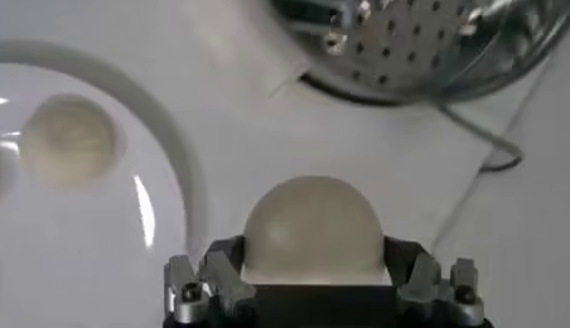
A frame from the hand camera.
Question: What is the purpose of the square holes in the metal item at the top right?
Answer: The holes in the metal item are round rather than square, and they appear to be for letting steam or liquid pass through.

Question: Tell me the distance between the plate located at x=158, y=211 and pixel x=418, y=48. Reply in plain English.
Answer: I get 303 mm.

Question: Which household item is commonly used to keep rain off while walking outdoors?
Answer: An umbrella

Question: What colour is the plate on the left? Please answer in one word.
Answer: White

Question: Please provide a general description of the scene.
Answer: A gripper holds a smooth, pale, rounded item above a light surface. A plate on the left carries a similar rounded item, with part of another at the image's edge. A shiny, perforated metal vessel with a wire handle stands at the top right.

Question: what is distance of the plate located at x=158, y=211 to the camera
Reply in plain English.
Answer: Estimated at 445 mm.

